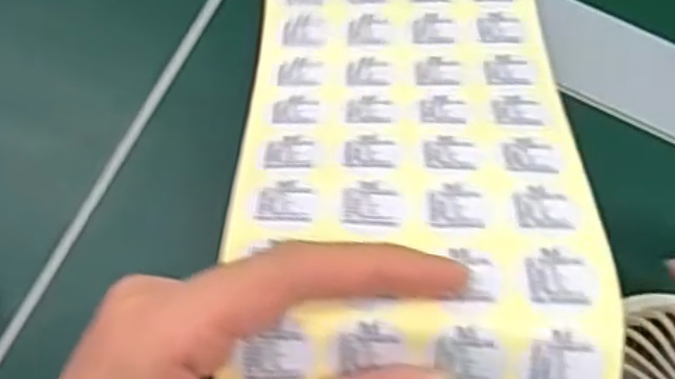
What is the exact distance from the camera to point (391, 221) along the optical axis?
0.820 feet

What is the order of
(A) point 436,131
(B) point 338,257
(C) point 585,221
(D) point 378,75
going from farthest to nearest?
(D) point 378,75
(A) point 436,131
(C) point 585,221
(B) point 338,257

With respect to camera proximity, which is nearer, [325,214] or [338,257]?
[338,257]

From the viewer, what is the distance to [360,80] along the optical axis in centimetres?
30.8

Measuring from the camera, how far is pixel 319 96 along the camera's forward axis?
302 mm

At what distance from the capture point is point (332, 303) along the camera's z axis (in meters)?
0.227

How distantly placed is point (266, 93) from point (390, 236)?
0.087 metres

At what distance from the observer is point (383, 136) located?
0.279 metres

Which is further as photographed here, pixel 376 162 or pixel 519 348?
pixel 376 162

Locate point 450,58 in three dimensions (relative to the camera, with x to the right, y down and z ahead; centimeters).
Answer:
(4.4, -5.1, 31.5)

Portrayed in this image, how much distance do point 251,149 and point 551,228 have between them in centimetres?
10.0

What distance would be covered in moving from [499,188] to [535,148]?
0.026 metres

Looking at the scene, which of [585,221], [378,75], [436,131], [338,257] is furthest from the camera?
[378,75]

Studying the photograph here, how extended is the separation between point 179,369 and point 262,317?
0.024 meters

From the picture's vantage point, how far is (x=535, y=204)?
0.254m

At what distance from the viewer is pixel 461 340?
9.00 inches

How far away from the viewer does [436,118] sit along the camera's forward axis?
0.948 ft

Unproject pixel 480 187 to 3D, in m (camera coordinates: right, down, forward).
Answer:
(0.045, -0.001, 0.259)

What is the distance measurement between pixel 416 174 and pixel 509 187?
0.029 metres

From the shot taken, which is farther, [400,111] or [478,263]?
[400,111]

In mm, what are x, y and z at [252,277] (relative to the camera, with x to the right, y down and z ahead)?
(-22, 23, 218)

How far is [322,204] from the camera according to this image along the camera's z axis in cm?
25.4

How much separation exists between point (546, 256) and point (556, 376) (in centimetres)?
3.4
